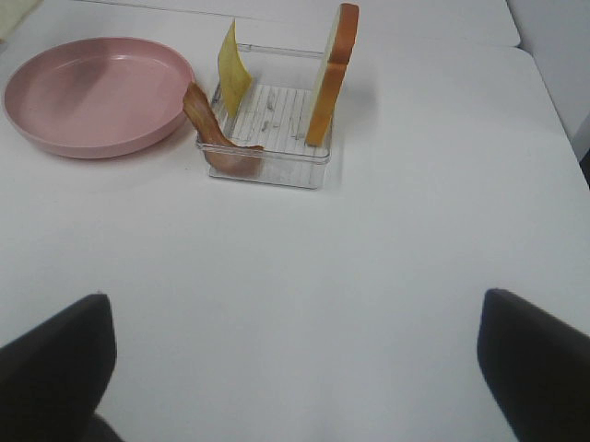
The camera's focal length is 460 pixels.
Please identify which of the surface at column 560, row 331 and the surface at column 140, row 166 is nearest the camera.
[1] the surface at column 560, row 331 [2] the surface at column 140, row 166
1
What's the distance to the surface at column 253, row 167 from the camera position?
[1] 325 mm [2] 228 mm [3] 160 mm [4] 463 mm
4
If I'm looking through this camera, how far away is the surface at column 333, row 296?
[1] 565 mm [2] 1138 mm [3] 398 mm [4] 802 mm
3
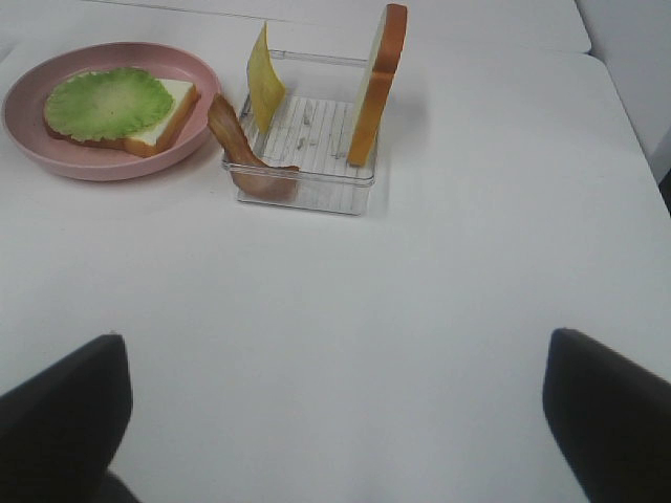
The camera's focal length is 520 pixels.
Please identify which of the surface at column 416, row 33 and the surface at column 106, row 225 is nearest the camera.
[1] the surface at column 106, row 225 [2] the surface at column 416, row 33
1
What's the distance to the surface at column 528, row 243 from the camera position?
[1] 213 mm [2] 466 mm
2
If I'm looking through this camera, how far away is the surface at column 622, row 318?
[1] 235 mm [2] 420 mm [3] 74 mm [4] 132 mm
2
